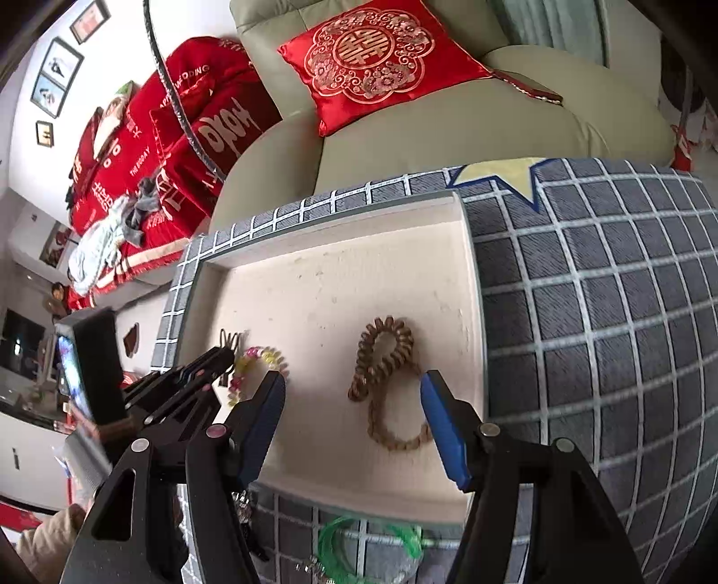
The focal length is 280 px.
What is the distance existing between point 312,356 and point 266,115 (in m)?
1.088

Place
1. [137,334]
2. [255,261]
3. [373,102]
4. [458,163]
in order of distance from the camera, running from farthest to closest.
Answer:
1. [137,334]
2. [373,102]
3. [458,163]
4. [255,261]

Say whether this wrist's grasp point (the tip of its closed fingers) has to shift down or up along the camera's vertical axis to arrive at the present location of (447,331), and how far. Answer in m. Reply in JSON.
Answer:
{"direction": "up", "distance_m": 0.020}

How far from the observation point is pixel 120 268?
3.618ft

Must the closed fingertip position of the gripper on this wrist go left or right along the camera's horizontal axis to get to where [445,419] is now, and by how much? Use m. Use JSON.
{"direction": "right", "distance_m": 0.031}

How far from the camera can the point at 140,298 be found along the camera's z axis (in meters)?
1.767

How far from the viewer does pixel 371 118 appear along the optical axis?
0.475m

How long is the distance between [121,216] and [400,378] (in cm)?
172.5

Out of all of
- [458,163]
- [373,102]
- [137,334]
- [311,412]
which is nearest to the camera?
[311,412]

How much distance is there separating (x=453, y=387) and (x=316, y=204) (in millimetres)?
225

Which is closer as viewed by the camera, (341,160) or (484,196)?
(484,196)

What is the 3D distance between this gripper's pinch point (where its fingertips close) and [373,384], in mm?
54

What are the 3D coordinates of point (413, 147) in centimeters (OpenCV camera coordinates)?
(10.0, -25.5, 38.2)

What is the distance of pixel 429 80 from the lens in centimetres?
40.9

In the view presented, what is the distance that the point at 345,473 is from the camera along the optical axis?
0.547 ft

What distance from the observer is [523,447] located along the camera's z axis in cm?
6.7

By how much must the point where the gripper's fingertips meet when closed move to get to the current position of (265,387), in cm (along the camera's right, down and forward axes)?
(-3.5, -0.5, -2.6)

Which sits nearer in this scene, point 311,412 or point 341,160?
point 311,412

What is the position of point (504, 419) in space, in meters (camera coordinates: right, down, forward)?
(0.093, 0.068, 0.139)

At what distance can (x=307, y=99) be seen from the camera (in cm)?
64.9

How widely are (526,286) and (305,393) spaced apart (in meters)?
0.178

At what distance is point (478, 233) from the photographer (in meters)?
0.190

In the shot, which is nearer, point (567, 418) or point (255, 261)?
point (567, 418)

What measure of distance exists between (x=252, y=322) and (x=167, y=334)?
19.6 centimetres

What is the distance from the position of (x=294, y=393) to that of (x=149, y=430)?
115 mm

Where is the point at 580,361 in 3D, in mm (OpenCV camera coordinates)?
(144, 35, 126)

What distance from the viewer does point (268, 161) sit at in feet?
1.664
